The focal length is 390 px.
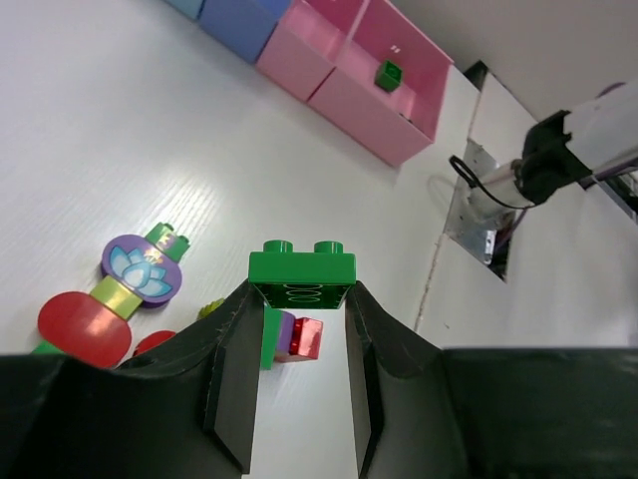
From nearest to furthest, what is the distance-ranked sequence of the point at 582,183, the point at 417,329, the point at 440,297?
the point at 417,329, the point at 440,297, the point at 582,183

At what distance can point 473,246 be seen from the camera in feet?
1.827

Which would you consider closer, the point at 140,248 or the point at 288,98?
the point at 140,248

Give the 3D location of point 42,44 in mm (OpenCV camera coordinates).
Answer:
(-249, -173, 343)

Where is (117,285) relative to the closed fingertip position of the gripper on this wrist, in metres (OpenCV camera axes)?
(-0.146, 0.016, 0.140)

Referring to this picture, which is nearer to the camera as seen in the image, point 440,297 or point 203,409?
point 203,409

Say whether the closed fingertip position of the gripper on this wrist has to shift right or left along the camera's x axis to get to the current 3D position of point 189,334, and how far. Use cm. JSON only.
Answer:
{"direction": "left", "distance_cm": 2.5}

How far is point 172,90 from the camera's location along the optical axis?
1.298 feet

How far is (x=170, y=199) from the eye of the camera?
0.362m

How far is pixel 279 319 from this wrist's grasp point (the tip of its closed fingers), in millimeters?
172

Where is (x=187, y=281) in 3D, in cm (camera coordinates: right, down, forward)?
(-12.0, 3.7, 34.6)

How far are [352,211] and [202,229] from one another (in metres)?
0.181

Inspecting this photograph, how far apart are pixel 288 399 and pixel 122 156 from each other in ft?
0.882

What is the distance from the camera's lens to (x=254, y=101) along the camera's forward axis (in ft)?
1.457

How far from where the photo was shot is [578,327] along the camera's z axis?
63.4cm

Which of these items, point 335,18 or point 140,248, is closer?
point 140,248

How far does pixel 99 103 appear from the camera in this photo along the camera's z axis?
35.3 cm

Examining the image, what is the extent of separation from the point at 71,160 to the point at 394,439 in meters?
0.362

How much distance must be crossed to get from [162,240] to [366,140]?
0.955 feet

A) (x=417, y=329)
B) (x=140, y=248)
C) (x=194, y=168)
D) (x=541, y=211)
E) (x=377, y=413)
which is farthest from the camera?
(x=541, y=211)

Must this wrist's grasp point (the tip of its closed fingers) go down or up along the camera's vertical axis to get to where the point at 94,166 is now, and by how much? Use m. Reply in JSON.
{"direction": "up", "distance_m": 0.082}

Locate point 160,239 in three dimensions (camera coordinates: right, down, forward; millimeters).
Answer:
(-131, -1, 315)

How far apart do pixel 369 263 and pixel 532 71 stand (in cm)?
53.8

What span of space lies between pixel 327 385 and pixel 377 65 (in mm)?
451

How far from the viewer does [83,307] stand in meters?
0.273

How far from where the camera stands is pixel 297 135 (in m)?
0.461

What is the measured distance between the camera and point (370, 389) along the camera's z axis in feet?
0.254
